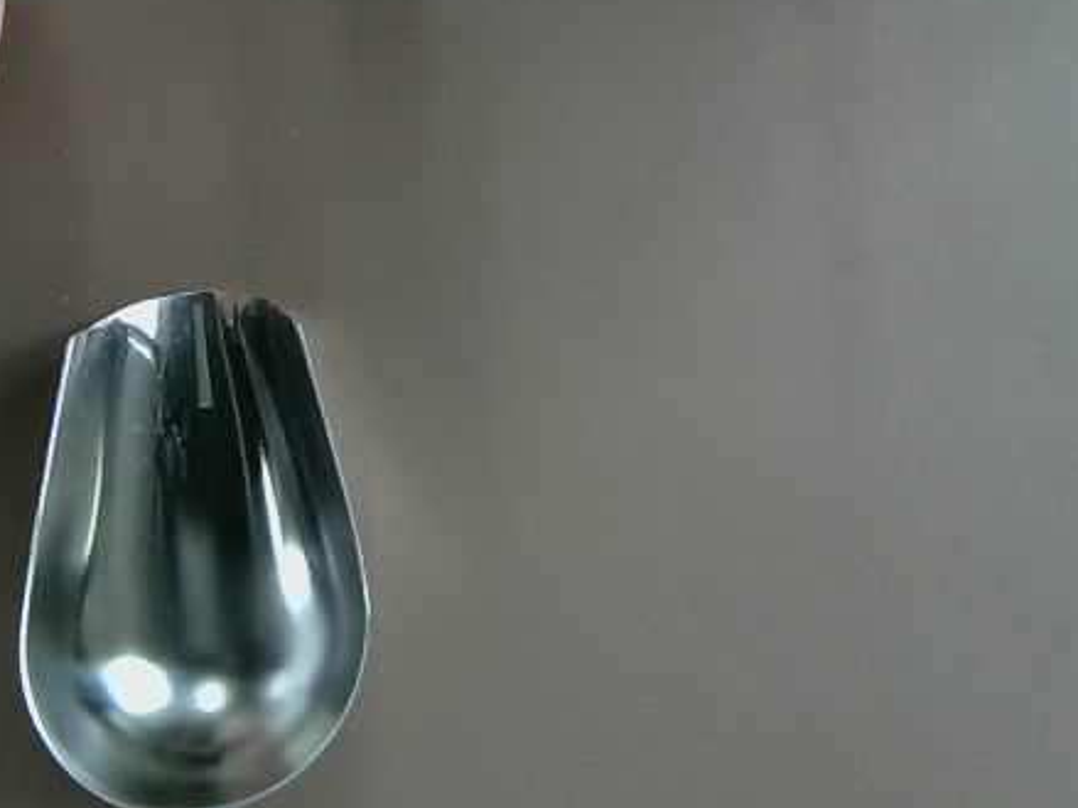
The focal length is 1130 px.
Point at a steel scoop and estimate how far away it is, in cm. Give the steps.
Position in the image: (197, 605)
Endpoints: (30, 555), (367, 603)
Apparent size = √((367 - 30)² + (603 - 555)²) = 340 px
Actual size ≈ 9.7 cm
Depth = focal length · actual size / apparent size = 1130 · 9.7 / 340 = 32.2 cm
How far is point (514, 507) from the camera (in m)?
0.36
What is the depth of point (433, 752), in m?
0.36
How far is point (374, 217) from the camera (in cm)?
36.1
